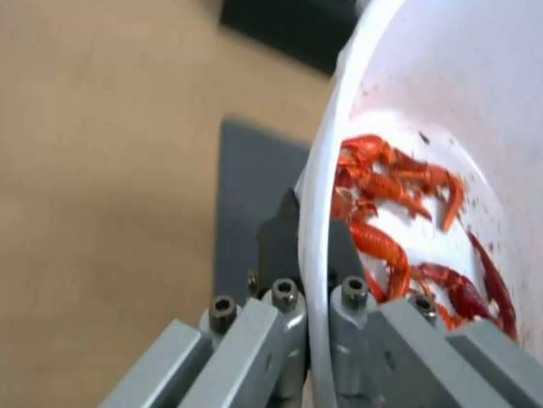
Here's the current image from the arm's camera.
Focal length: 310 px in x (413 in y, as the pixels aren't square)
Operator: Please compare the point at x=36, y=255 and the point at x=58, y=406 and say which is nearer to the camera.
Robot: the point at x=58, y=406
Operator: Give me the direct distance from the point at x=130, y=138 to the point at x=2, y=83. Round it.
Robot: 13 cm
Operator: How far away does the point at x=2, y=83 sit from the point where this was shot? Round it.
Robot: 32 cm
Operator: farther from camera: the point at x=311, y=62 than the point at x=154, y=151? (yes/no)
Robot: yes
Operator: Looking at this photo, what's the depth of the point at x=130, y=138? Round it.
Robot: 35 cm
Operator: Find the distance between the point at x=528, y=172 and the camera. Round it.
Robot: 21 cm
